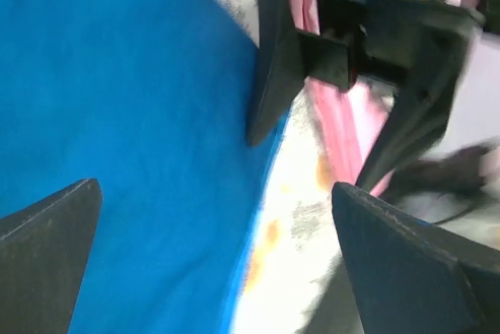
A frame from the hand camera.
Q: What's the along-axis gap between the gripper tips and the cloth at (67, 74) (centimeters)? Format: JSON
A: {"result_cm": 7.4}
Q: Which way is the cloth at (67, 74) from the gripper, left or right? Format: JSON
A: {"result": "left"}
